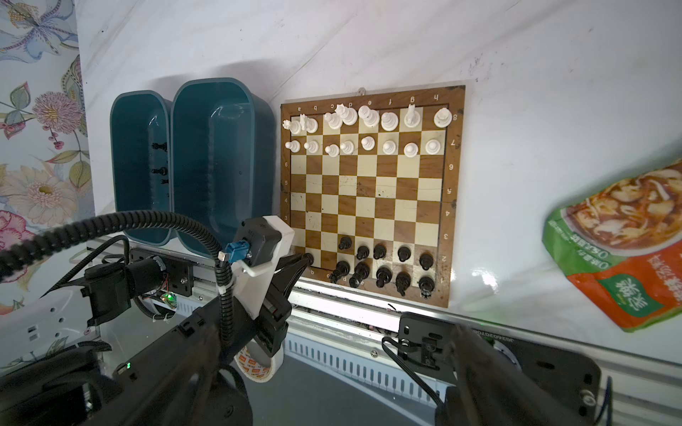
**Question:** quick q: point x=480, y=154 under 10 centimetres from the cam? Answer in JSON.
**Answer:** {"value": false}

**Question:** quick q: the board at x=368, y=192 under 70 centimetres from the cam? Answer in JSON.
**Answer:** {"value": true}

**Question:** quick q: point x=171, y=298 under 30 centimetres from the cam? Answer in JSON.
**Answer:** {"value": false}

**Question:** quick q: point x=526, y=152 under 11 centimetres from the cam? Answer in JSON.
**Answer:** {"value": false}

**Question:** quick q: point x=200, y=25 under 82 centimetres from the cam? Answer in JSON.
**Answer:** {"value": true}

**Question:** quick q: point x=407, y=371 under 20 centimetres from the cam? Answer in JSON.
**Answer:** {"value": false}

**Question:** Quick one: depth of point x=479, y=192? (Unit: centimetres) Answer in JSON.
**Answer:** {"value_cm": 27.3}

